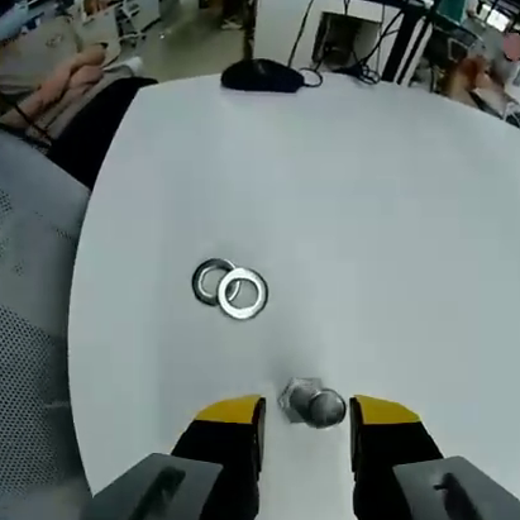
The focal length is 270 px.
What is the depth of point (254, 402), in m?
0.103
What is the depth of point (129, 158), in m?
0.231
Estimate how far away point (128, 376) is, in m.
0.158
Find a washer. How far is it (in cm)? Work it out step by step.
Location: (238, 275)
Endpoints: (224, 311), (260, 276)
Size in the image = √((260 − 224)² + (311 − 276)²) = 50 px
Actual size ≈ 3.7 cm
Distance from the camera = focal length × actual size / size in the image = 270 × 3.7 / 50 = 20.0 cm
